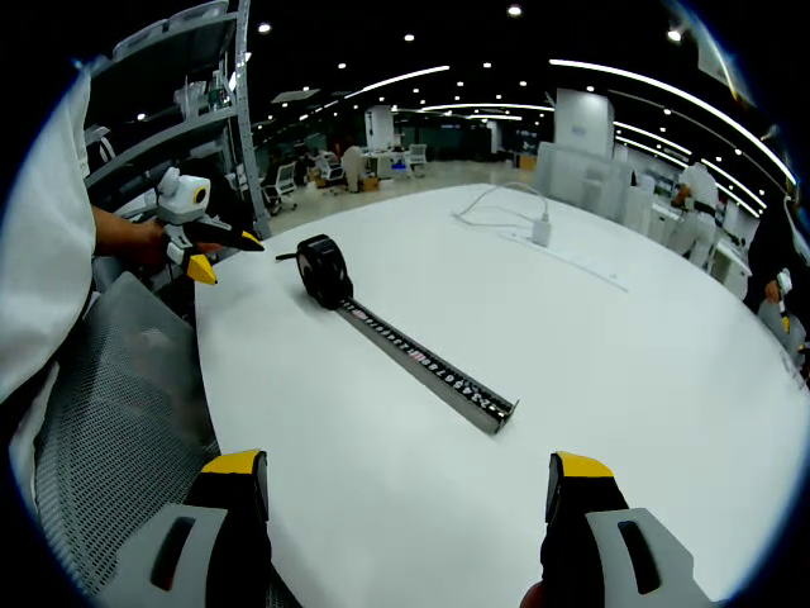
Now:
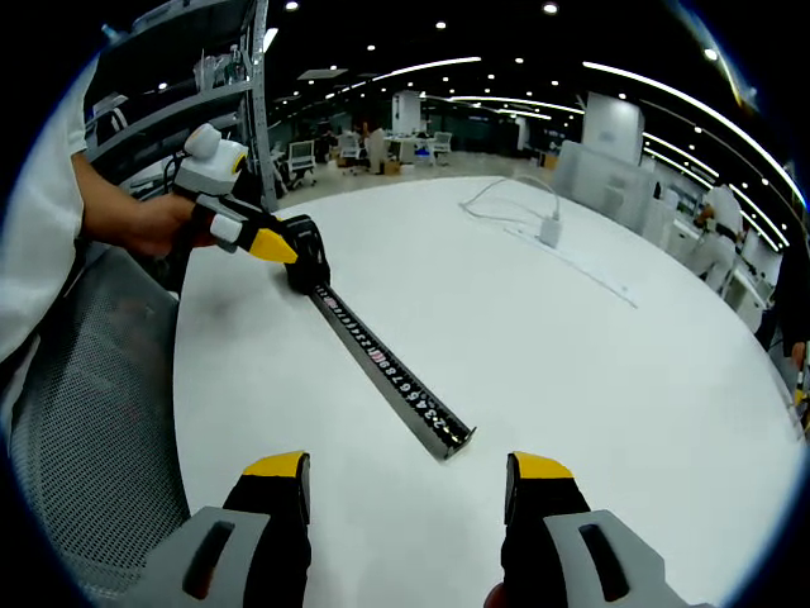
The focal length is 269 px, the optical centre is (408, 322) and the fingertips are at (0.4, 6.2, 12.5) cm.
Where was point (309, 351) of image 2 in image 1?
[347, 360]
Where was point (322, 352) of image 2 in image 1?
[360, 359]
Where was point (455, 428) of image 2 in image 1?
[500, 405]
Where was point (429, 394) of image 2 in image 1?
[472, 381]
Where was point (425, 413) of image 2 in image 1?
[472, 397]
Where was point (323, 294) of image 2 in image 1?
[350, 308]
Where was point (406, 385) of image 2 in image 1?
[450, 376]
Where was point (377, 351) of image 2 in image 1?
[416, 352]
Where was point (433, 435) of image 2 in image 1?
[483, 414]
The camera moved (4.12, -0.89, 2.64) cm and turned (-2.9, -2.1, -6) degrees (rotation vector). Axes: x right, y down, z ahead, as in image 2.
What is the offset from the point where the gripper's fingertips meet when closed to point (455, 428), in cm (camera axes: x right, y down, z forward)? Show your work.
Same point in image 1: (500, 405)
Lens distortion: too large to triangulate
Estimated depth ≈ 17.2 cm
Right of the camera ≈ 3.2 cm
Down from the camera ≈ 7.3 cm
From the fingertips = (right, down, depth) − fingertips = (3.2, 7.3, 17.2) − (0.4, 6.2, 12.5) = (2.8, 1.1, 4.7) cm
Would closing now pinch that exact spot? no
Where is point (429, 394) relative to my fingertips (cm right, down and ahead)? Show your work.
Same point in image 1: (472, 381)
Lens distortion: small
Without the rotation = (472, 381) rotated by (2.9, 2.1, 6) degrees = (476, 374)
Parallax in x = 476 − 429 = 47 px
Pixels from centre = 476 − 408 = 68 px
Depth = (focal length × move right − pixels from centre × move ahead) / parallax = (269 × 4.12 − 68 × 2.64) / 47 = (1108.28 − 179.52) / 47 = 928.76 / 47 = 19.8 cm
Right of the camera ≈ 1.6 cm
Down from the camera ≈ 5.5 cm
From the fingertips = (right, down, depth) − fingertips = (1.6, 5.5, 19.8) − (0.4, 6.2, 12.5) = (1.2, -0.7, 7.3) cm
Would closing now pinch that exact spot? no
